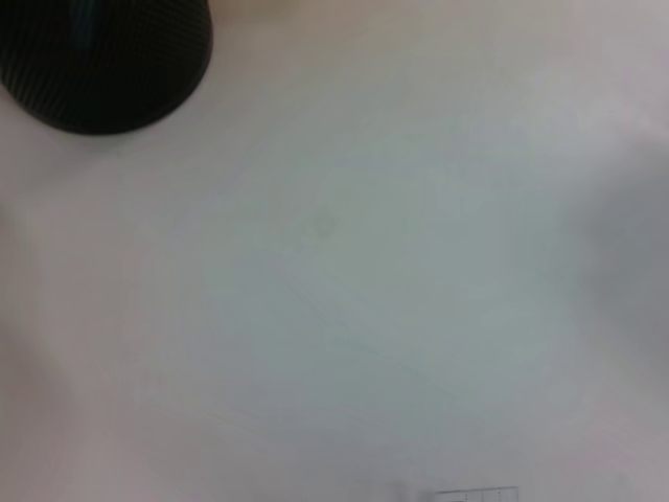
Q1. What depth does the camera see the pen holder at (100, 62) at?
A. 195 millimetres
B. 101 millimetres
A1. A. 195 millimetres

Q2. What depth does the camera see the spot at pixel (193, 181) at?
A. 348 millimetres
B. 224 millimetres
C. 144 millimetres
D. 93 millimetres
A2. B. 224 millimetres

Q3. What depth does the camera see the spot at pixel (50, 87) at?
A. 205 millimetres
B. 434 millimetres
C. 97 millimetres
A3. A. 205 millimetres

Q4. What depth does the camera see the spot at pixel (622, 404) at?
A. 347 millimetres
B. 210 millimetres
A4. B. 210 millimetres

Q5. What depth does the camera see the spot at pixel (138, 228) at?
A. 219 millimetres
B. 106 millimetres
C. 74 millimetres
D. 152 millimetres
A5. A. 219 millimetres

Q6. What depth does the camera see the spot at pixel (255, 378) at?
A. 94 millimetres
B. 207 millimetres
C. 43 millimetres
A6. B. 207 millimetres

